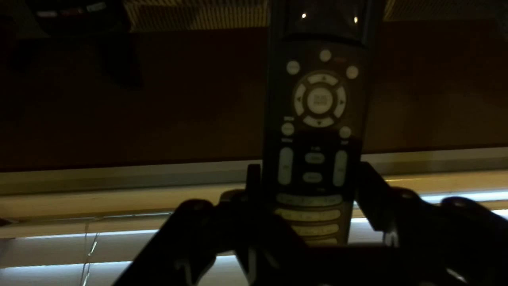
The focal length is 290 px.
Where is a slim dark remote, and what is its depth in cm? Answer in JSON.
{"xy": [322, 32], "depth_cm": 12.3}
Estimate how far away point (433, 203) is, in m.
0.47
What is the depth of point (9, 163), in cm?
42.6
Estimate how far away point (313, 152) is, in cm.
13.6
